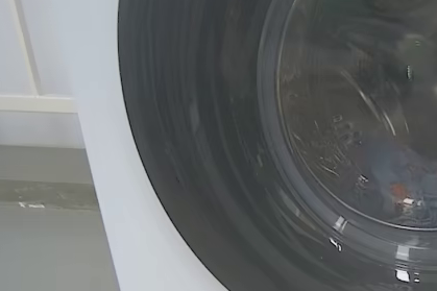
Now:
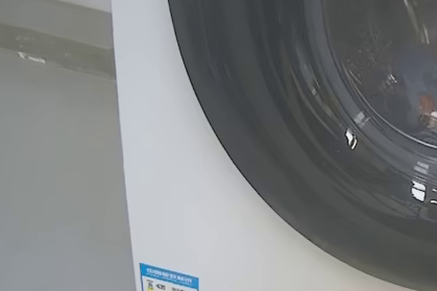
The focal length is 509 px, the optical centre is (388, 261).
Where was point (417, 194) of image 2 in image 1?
[402, 279]
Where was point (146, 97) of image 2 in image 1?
[134, 239]
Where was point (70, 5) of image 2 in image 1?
[60, 150]
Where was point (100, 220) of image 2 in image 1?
out of view
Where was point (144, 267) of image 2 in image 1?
out of view
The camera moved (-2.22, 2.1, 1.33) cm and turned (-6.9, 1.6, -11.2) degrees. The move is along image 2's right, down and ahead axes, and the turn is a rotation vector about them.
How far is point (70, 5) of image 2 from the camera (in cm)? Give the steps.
Same point in image 1: (60, 150)
Lens distortion: too large to triangulate
Depth by eye ≈ 118.2 cm
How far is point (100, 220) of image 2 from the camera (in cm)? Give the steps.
Same point in image 1: out of view, so can't triangulate
Depth by eye ≈ 77.8 cm
